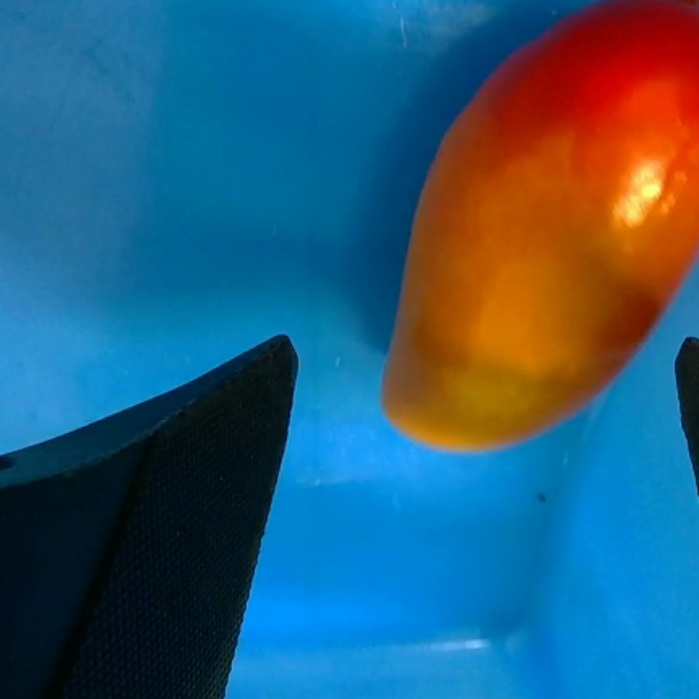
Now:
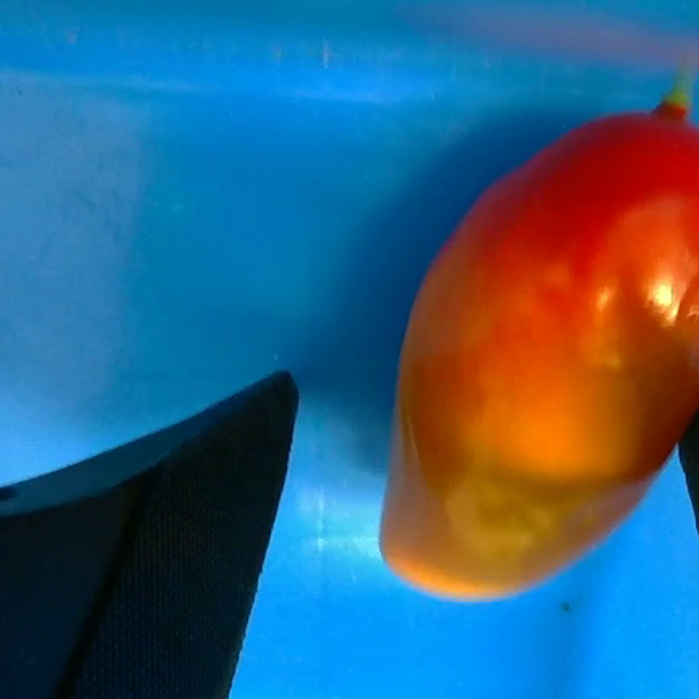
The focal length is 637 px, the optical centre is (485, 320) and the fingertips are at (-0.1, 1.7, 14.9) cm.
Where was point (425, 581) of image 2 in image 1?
[419, 433]
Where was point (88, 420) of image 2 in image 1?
[99, 292]
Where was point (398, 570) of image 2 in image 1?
[395, 424]
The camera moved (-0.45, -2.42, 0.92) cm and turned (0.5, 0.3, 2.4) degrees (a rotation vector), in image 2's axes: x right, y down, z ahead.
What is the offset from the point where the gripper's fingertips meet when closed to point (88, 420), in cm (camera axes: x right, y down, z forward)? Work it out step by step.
Match in image 1: (99, 292)
Lens distortion: small
Corrected for the turn = (99, 292) rotated by (-0.5, -0.3, -2.4) degrees = (94, 314)
Parallax in y = 314 - 420 = -106 px
Pixels from centre = 314 - 320 = -6 px
Depth = (focal length * move down - pixels from centre * move ahead) / parallax = (637 * (-2.42) - (-6) * 0.92) / (-106) = (-1541.54 - (-5.52)) / (-106) = -1536.02 / (-106) = 14.5 cm
Right of the camera = (x - centre x) * depth / focal length = (88 - 485) * 14.5 / 637 = -9.0 cm
Down from the camera = (y - centre y) * depth / focal length = (420 - 320) * 14.5 / 637 = 2.3 cm
Offset = (right, down, depth) - fingertips = (-9.0, 2.3, 14.5) - (-0.1, 1.7, 14.9) = (-8.9, 0.6, -0.4) cm
Between the fingers? no
